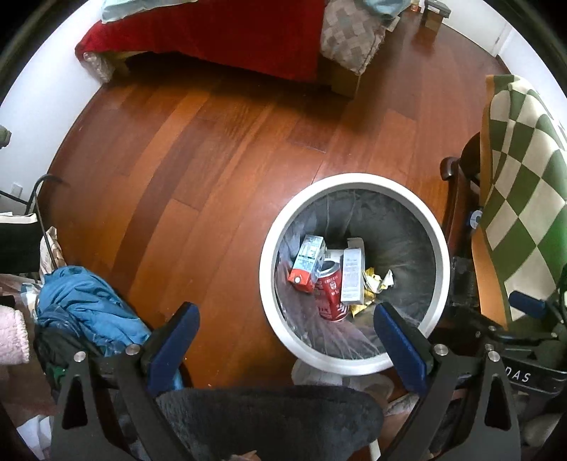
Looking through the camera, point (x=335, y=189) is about 26.1 cm away.
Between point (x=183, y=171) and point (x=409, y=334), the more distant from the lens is point (x=183, y=171).
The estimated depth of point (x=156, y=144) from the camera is 62.2 cm.
